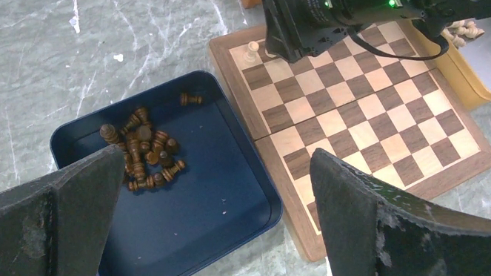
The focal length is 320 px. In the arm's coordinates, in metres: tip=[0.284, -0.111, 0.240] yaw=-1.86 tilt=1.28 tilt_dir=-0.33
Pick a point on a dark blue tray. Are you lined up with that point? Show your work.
Dark blue tray: pixel (212, 232)
Where the gripper would land if lowered vertically: (195, 208)
Offset right in the picture ≈ 0.018 m
Offset up in the picture ≈ -0.026 m
Picture right, in the arm's axes = (cos(yaw), sin(yaw)) = (cos(-1.86), sin(-1.86)) = (-0.285, -0.958)
Picture up, in the arm's axes = (-sin(yaw), cos(yaw)) = (0.958, -0.285)
Move = offset right · picture right + offset up · picture up = 0.018 · (-0.285, -0.958) + (-0.026) · (0.958, -0.285) = (-0.030, -0.010) m
New position = tip + move = (0.284, -0.111) + (-0.030, -0.010) = (0.254, -0.121) m
Distance to move = √((-0.030)² + (-0.010)²) = 0.032 m
Lined up (within 0.02 m)? 0.032 ≥ 0.02, so no
